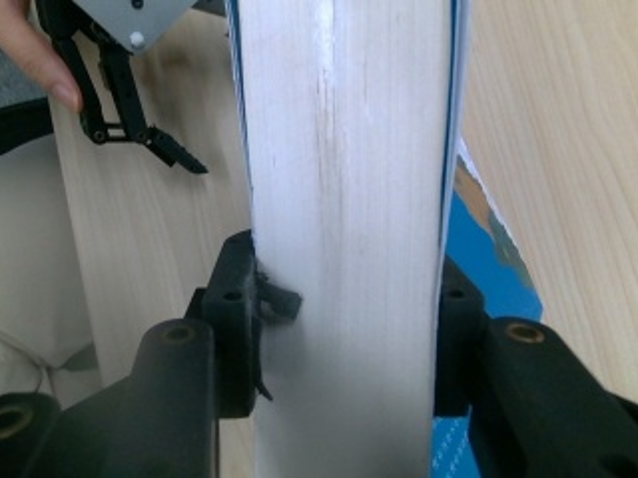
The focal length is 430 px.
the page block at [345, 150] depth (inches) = 2.9
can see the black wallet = False.
